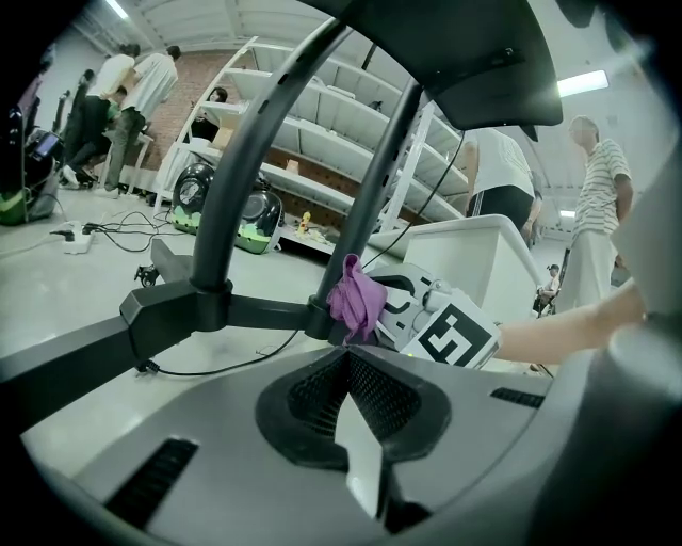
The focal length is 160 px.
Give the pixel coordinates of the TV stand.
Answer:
(240, 181)

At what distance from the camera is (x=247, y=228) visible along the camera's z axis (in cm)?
85.9

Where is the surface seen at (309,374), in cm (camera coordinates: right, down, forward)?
(-1.6, 5.2, 6.9)

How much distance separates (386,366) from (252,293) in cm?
52.3

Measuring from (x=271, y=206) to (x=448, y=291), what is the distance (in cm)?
104.9

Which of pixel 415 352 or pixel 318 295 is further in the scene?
pixel 318 295

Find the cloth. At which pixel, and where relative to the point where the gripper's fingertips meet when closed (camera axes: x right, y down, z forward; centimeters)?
[357,299], offset (1.2, -1.3, 9.6)

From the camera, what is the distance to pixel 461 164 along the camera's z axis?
5.301 feet

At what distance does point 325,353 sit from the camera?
0.311 feet

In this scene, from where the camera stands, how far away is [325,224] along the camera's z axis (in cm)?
184.0

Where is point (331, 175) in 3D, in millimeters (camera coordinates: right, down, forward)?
(-122, -1079, 1724)

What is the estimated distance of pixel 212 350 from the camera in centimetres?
22.3

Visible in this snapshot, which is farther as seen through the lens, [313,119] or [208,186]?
[313,119]

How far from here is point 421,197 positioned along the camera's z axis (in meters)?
1.48

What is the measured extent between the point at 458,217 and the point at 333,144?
4.694 feet

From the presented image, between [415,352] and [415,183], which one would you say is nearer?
[415,352]

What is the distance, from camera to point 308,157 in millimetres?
1571

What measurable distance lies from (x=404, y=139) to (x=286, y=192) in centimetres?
171.0

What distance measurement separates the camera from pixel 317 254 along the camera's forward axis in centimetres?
167.7
